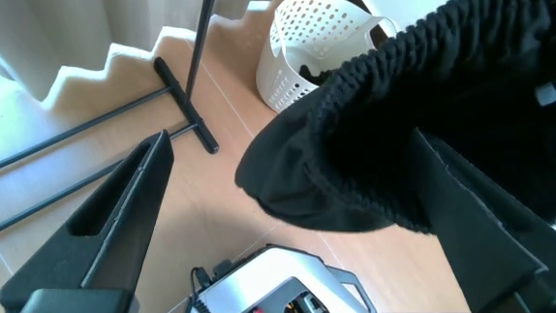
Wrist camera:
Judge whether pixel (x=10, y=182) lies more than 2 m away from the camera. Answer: No.
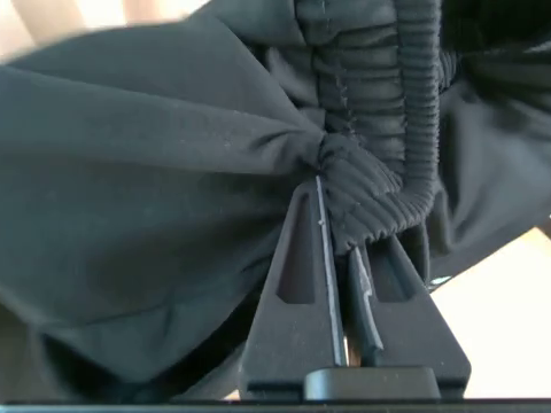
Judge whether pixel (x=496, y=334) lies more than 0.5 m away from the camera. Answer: Yes.
